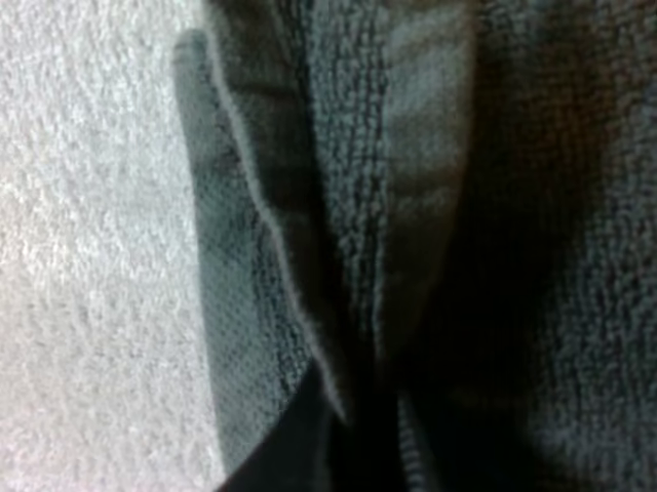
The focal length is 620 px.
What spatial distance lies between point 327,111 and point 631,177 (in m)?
0.056

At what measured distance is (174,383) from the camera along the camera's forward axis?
0.570 feet

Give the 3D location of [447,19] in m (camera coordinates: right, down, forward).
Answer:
(0.019, -0.041, 0.109)

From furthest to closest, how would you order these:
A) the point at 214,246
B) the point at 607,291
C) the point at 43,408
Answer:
the point at 43,408, the point at 214,246, the point at 607,291

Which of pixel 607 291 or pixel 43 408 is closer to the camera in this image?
pixel 607 291

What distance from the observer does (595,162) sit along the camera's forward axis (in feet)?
0.357

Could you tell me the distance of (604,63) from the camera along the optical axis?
0.105 m

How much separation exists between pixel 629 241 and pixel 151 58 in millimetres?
108

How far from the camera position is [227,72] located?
0.124 m

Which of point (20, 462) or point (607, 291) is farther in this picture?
point (20, 462)

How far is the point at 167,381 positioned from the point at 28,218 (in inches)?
2.56

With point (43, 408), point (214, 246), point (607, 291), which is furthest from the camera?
point (43, 408)

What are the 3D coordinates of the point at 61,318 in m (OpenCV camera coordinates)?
(-0.086, 0.020, 0.197)

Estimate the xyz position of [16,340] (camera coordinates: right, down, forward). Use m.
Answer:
(-0.106, 0.028, 0.211)

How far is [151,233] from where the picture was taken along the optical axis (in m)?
0.161

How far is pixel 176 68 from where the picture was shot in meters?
0.139

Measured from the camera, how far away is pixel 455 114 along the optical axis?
113mm

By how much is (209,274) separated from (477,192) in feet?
0.227

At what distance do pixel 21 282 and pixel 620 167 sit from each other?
0.175m

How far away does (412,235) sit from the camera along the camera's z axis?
0.389ft

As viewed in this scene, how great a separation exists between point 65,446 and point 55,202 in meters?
0.085

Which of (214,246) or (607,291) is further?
(214,246)

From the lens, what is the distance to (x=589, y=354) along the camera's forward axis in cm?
11.7
